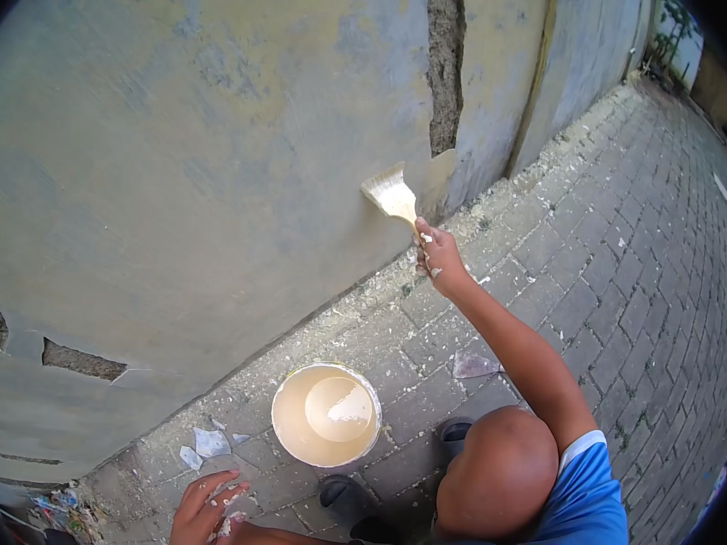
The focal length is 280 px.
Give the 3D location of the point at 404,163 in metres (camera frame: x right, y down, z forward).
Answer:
(0.071, -0.186, 0.449)

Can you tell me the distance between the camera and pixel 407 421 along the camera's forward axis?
0.581 metres

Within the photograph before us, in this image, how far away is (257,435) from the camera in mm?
589

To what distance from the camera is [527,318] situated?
639 mm

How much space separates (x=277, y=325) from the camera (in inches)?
24.02

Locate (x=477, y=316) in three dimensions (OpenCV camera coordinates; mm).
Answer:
(170, 64, 390)

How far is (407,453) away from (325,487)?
0.205 m

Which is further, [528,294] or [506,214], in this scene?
[506,214]

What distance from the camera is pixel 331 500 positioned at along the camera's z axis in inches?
19.05

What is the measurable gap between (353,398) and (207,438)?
426 mm

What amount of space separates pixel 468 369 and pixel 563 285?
37.7cm

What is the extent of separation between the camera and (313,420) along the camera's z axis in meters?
0.590

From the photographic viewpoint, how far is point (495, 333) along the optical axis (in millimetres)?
366

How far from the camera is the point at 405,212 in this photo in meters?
0.458

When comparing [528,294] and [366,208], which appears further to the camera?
[528,294]

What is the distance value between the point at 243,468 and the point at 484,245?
2.922 ft

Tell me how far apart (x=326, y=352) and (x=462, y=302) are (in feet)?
1.277

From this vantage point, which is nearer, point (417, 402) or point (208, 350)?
point (208, 350)

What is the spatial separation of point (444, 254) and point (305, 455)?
18.27 inches

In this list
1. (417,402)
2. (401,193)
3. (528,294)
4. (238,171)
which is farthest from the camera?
(528,294)

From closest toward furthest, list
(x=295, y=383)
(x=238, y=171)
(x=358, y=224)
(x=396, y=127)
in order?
(x=238, y=171)
(x=396, y=127)
(x=358, y=224)
(x=295, y=383)

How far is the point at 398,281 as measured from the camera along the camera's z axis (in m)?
0.721

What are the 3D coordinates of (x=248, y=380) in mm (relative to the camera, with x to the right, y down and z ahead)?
(-293, 278, 640)
